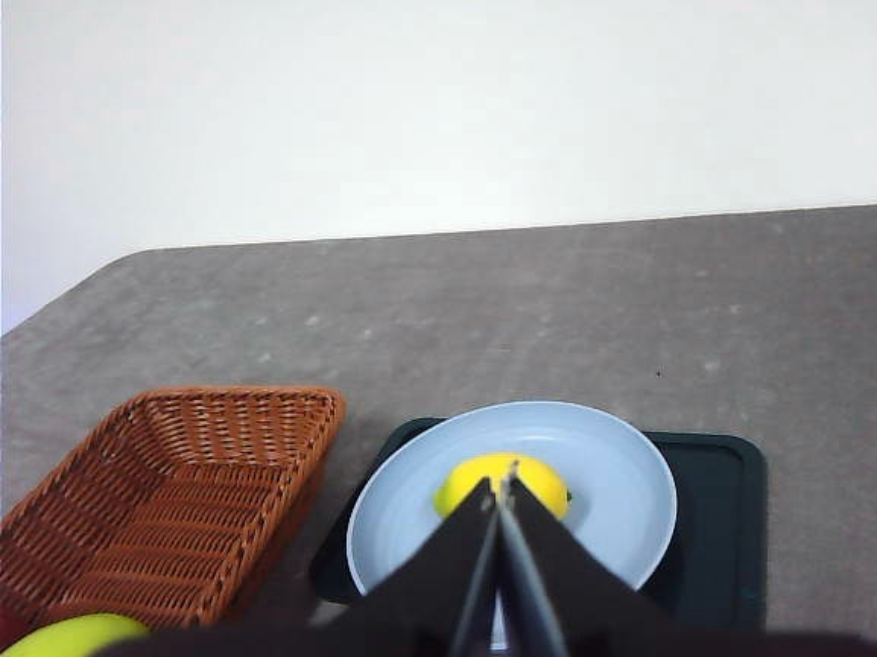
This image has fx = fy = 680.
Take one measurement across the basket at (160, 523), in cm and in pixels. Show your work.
Actual span ≈ 18.7 cm
Opposite edges: (14, 509), (309, 505)
Span in pixels = √((309 − 14)² + (509 − 505)²) = 295 px
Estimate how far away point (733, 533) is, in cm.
39.8
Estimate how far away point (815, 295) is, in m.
0.58
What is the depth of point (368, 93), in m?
0.77
